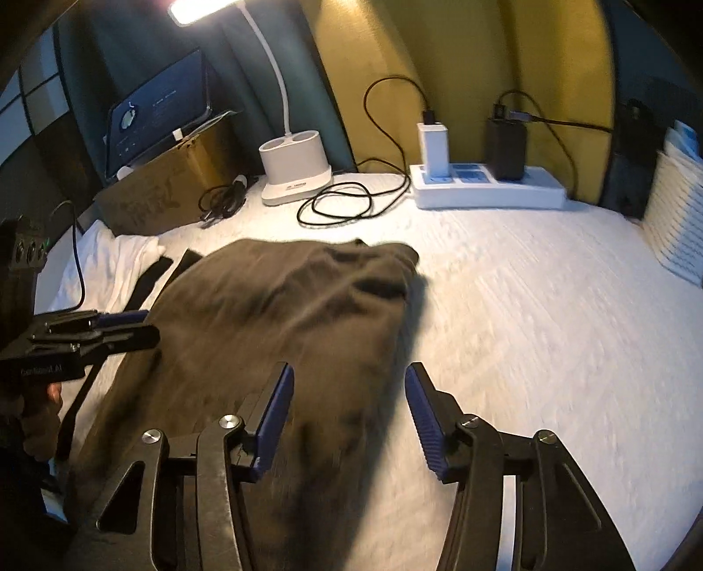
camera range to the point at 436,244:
23.2 cm
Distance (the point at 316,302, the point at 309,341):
2.8 cm
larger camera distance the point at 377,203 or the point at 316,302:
The point at 377,203
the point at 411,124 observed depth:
26.5 cm
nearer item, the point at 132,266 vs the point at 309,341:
The point at 309,341
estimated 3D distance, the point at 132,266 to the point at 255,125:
27.7 cm
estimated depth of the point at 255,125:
34.1 cm
